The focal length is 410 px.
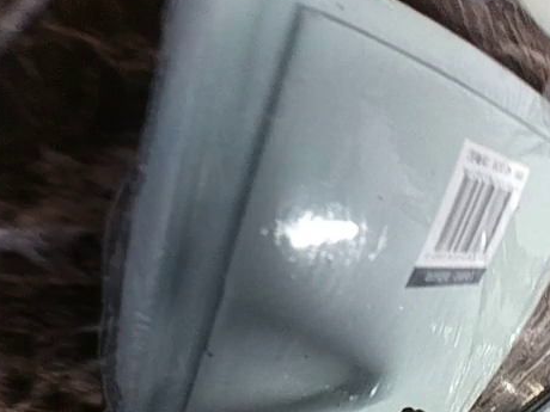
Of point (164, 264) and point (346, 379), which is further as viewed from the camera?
point (346, 379)

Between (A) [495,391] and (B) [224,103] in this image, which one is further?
(A) [495,391]

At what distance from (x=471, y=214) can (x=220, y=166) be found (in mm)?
77

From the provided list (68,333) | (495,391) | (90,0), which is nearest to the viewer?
(90,0)

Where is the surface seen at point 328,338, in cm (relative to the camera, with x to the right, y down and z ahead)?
(1.3, 3.2, 9.6)

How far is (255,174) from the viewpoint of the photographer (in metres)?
0.070

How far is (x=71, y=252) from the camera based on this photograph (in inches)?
2.67

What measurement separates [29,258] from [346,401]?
0.315 ft

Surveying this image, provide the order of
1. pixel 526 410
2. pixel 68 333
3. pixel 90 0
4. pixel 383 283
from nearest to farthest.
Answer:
pixel 90 0, pixel 68 333, pixel 383 283, pixel 526 410

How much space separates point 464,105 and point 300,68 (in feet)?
0.155

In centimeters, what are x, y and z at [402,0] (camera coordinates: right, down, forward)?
(2.8, -4.4, 7.8)

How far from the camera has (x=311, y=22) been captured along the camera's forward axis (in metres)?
0.065

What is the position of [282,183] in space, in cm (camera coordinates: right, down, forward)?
(0.1, -0.4, 7.3)

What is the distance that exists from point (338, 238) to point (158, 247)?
37 mm

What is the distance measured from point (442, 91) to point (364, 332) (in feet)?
0.205

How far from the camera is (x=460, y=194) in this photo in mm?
101

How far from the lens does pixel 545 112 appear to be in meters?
0.113

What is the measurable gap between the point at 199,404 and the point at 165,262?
38 mm

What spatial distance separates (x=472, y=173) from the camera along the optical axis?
10.1 cm

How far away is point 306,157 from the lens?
73 millimetres

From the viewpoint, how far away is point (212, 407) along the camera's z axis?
87mm

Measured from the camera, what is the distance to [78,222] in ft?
0.218

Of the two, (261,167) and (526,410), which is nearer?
(261,167)
